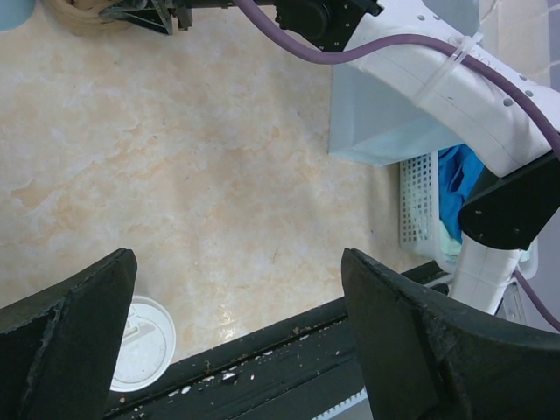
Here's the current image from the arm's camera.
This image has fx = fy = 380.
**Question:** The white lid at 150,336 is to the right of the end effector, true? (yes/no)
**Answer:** No.

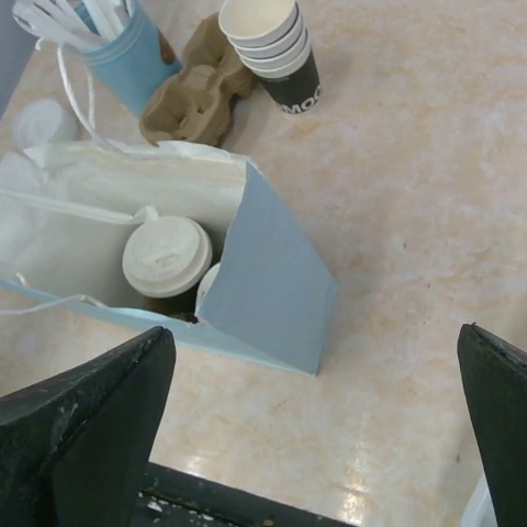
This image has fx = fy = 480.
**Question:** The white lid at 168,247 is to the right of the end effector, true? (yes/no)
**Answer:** No.

